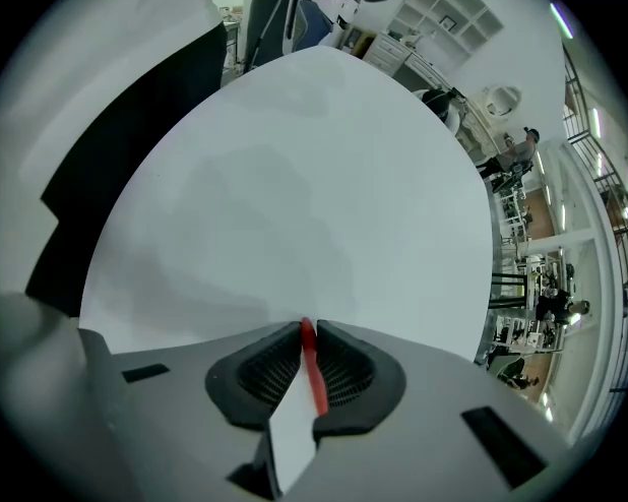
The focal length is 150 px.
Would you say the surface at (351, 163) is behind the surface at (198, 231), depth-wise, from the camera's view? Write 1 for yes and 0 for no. 1
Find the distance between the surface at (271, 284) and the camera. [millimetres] ~117 mm
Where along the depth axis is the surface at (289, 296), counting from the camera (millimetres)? ~120 mm
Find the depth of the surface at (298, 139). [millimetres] ~136 mm
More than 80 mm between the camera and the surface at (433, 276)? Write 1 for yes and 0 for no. 1
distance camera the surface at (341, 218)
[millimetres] ~141 mm
